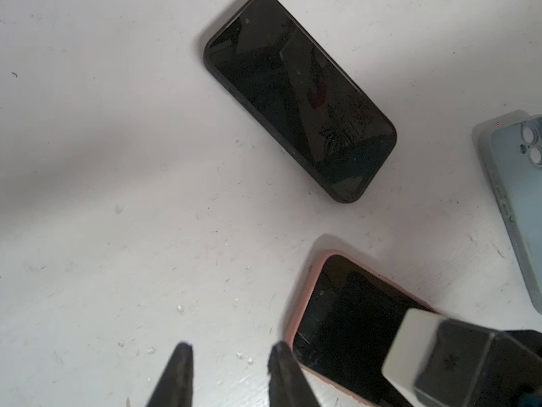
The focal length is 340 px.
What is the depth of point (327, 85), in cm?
25.2
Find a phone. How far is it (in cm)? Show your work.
Location: (267, 60)
Edges: (229, 21), (376, 172)
Span in pixels = √((376 - 229)² + (172 - 21)²) = 211 px
True span ≈ 14.8 cm
Depth = focal length · true span / span in pixels = 340 · 14.8 / 211 = 23.8 cm
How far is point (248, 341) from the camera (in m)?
0.218
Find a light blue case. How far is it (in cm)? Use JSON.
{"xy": [520, 149], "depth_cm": 29.8}
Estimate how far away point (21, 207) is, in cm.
20.2
